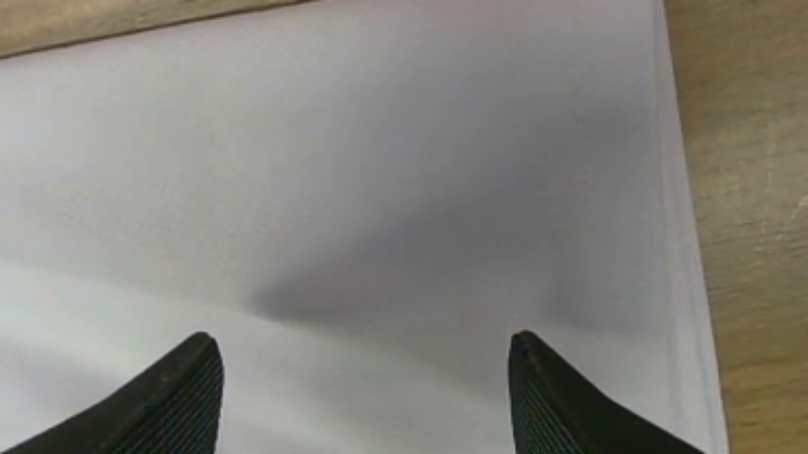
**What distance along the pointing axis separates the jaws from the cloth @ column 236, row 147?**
Still 3.7 cm.

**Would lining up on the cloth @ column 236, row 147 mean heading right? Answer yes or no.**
no

